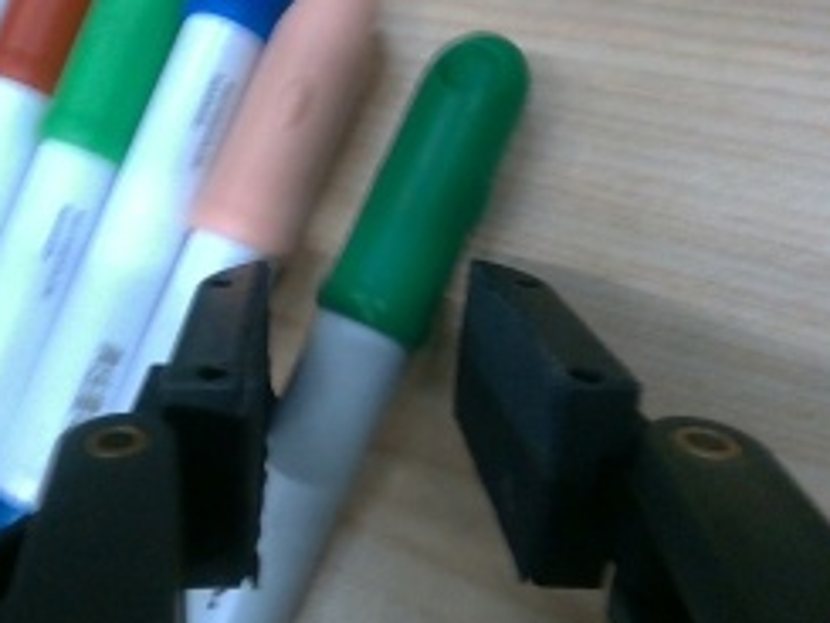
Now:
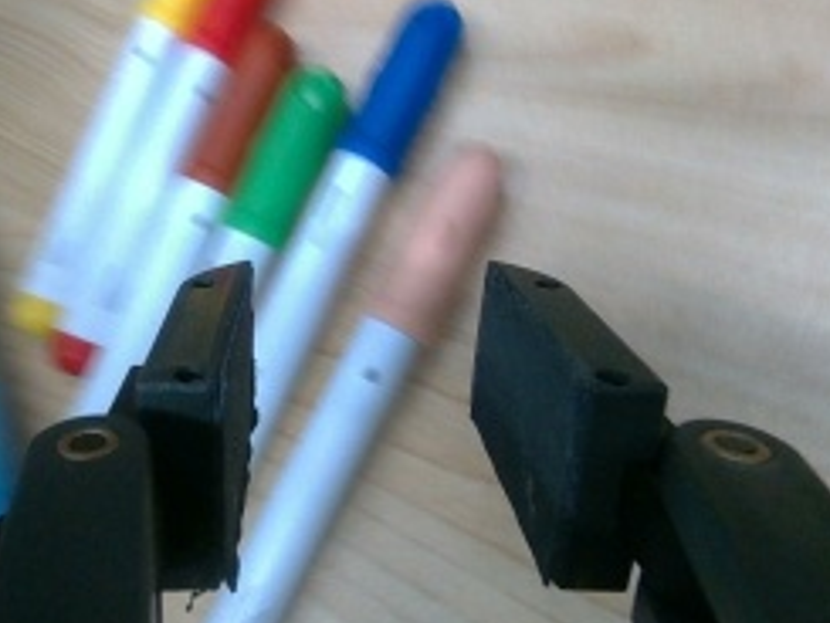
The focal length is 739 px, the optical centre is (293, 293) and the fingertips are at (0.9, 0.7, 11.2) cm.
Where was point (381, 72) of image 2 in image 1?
out of view
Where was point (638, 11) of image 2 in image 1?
out of view
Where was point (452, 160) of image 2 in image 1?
out of view
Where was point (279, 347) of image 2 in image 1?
[112, 292]
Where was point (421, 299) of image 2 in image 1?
[268, 199]
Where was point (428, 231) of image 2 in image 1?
[277, 103]
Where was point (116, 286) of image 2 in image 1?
out of view
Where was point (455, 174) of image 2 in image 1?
[313, 13]
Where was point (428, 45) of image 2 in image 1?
out of view
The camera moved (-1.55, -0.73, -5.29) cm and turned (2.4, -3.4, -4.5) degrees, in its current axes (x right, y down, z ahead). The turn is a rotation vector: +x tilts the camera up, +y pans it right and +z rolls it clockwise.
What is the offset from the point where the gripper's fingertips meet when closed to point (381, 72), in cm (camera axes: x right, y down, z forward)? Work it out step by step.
In image 1: out of view, so can't triangulate
Estimated depth ≈ 17.7 cm
Right of the camera = (x − centre x) × depth / focal length = (381 − 293) × 17.7 / 739 = 2.1 cm
Down from the camera = (y − centre y) × depth / focal length = (72 − 293) × 17.7 / 739 = -5.3 cm
Offset = (right, down, depth) − fingertips = (2.1, -5.3, 17.7) − (0.9, 0.7, 11.2) = (1.2, -6.0, 6.5) cm
Between the fingers? no
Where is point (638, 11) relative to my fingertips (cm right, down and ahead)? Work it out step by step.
In image 1: out of view, so can't triangulate
Estimated depth ≈ 17.9 cm
Right of the camera = (x − centre x) × depth / focal length = (638 − 293) × 17.9 / 739 = 8.4 cm
Down from the camera = (y − centre y) × depth / focal length = (11 − 293) × 17.9 / 739 = -6.8 cm
Offset = (right, down, depth) − fingertips = (8.4, -6.8, 17.9) − (0.9, 0.7, 11.2) = (7.5, -7.5, 6.7) cm
Between the fingers? no
